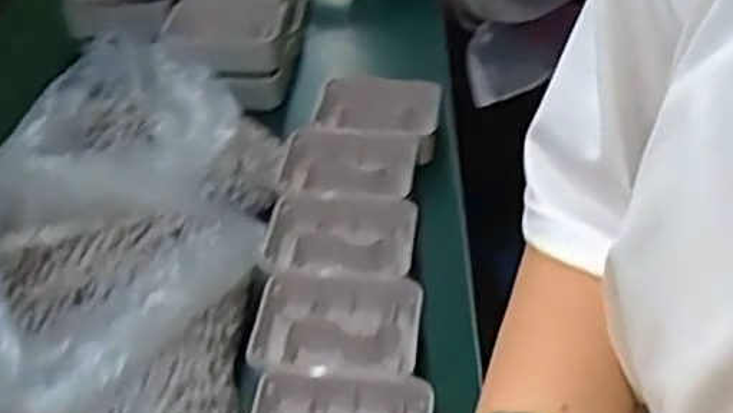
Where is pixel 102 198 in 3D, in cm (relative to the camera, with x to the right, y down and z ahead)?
(-22.1, -0.7, 66.8)

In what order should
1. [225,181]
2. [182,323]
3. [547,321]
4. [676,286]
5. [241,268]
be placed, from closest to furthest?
[676,286] < [547,321] < [182,323] < [241,268] < [225,181]

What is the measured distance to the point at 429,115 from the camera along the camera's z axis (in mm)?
831

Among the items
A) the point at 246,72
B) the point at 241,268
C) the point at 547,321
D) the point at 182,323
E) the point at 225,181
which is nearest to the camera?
the point at 547,321

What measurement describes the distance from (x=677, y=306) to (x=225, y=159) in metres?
0.549

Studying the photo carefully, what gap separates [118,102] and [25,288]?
26.5 cm

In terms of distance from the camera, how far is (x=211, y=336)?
59.8cm

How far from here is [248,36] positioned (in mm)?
901

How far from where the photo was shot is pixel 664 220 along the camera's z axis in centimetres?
23.6

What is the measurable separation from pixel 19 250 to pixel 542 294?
0.465 meters

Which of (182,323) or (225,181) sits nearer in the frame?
(182,323)

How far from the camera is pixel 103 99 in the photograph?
0.839m

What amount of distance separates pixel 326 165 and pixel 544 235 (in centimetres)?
44.3

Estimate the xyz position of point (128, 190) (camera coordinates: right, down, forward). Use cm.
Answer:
(-20.3, -1.4, 68.3)

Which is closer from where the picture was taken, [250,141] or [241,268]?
[241,268]

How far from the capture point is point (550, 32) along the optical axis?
1.209m

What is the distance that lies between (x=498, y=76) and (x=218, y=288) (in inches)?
28.28

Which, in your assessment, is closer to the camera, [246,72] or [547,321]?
[547,321]

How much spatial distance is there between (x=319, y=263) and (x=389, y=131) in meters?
0.188

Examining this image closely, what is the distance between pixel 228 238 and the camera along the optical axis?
0.655 m

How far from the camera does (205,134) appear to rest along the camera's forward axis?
74.2 centimetres

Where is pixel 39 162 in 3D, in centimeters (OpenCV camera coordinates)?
(-25.8, -3.4, 62.9)

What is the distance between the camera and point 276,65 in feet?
2.878
